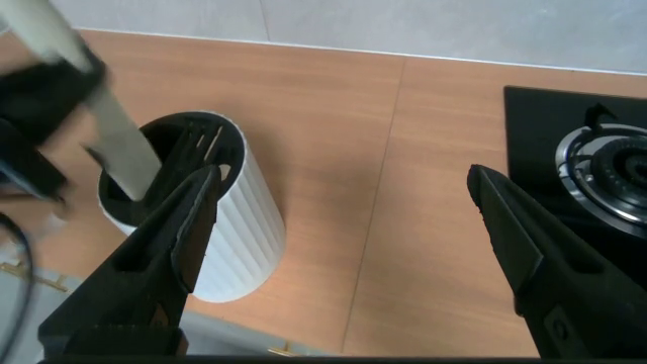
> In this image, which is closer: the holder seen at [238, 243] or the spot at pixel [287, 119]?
the holder seen at [238, 243]
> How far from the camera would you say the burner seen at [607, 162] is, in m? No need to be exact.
about 0.45 m
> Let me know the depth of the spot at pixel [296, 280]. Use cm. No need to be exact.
about 45 cm
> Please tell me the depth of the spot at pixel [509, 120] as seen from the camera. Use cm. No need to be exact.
about 57 cm
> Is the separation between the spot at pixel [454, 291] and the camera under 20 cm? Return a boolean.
false
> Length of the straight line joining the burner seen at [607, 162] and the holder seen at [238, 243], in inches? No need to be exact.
about 20 in
